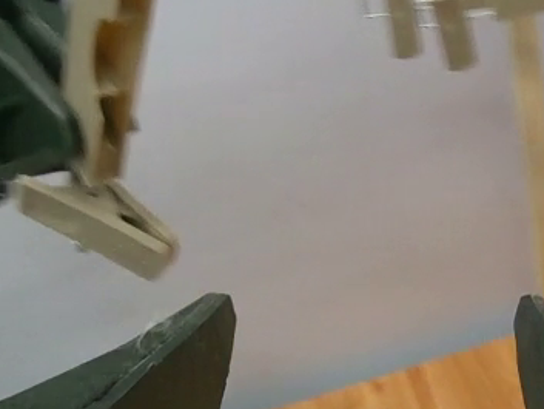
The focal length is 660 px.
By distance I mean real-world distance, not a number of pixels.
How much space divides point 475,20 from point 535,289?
0.37 meters

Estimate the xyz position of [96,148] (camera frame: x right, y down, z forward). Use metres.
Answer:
(-0.054, -0.018, 0.227)

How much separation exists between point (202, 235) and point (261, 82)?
19.0 cm

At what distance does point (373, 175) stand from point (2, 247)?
416mm

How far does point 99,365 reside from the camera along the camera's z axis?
0.350ft

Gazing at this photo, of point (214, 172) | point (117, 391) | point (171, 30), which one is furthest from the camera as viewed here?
point (214, 172)

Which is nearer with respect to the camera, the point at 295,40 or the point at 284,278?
the point at 295,40

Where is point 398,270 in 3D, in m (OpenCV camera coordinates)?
(0.161, 0.083, 0.821)

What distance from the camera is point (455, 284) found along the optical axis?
0.83 meters

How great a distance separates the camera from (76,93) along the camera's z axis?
221 millimetres

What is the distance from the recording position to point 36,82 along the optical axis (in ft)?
0.80

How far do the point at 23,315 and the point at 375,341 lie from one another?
418mm

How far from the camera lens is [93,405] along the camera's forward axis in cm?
9.0

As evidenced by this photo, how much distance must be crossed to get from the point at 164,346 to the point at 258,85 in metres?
0.64

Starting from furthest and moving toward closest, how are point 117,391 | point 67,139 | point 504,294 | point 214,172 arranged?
1. point 504,294
2. point 214,172
3. point 67,139
4. point 117,391

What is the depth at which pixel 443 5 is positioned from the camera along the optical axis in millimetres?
458

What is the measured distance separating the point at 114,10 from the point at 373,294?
687 millimetres

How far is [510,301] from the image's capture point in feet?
2.75

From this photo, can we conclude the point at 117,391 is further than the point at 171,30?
No

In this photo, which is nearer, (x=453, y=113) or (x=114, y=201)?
(x=114, y=201)

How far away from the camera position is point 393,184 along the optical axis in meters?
0.78

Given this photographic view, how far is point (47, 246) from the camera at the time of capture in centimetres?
77.8

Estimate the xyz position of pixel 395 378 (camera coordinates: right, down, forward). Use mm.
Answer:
(158, 222, 825)
